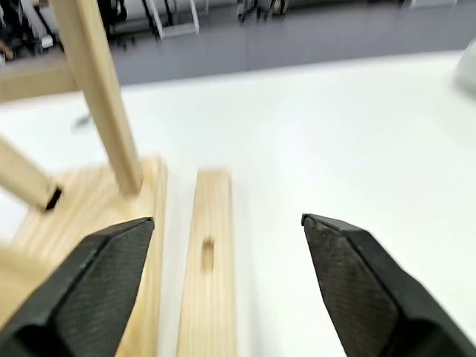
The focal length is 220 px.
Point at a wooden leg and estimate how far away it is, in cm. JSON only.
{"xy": [82, 30], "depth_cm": 14.7}
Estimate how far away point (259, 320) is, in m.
0.17
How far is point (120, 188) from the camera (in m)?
0.24
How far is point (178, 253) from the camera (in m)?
0.22
